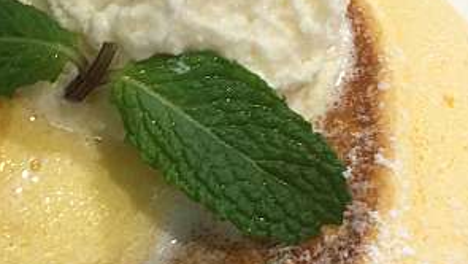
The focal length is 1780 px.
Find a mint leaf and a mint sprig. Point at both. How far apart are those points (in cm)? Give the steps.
Mint leaf: pixel (232, 145), depth ≈ 26.7 cm
Mint sprig: pixel (149, 102), depth ≈ 26.6 cm
Offset in the image plane ≈ 1.4 cm
Depth offset = 26.7 - 26.6 = 0.1 cm
Distance = √(offset in the image plane² + depth offset²) = √(1.4² + 0.1²) = 1.4 cm
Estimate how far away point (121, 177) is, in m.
0.282
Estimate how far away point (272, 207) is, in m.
0.271
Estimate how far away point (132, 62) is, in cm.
27.0
